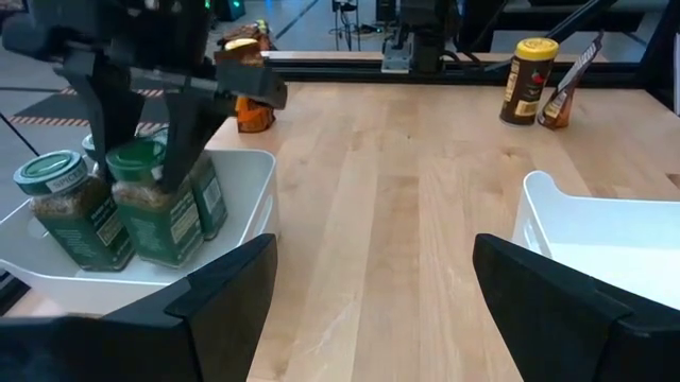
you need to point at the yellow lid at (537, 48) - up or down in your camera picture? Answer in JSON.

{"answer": "up"}

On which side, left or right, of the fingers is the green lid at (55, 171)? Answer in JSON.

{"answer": "left"}

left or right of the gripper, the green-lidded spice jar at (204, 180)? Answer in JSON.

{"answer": "left"}

